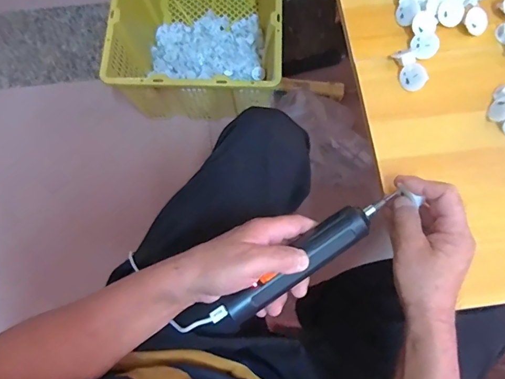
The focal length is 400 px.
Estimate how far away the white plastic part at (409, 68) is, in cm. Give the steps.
Opposite edges: (404, 50), (417, 90)
Real span ~ 5.2 cm
Span in the image = sqrt((417 - 404)**2 + (90 - 50)**2) = 42 px
Depth = focal length * real span / span in the image = 400 * 5.2 / 42 = 49.5 cm
